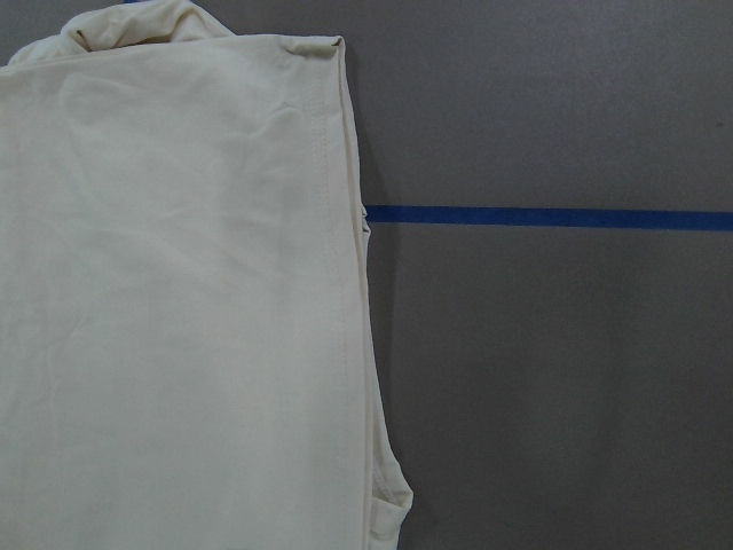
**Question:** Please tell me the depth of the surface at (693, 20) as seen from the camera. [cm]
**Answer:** About 28.7 cm.

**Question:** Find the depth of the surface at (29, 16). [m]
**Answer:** About 0.375 m.

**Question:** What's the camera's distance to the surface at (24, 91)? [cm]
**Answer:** About 34.9 cm.

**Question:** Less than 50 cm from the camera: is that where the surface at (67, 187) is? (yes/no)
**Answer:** Yes.

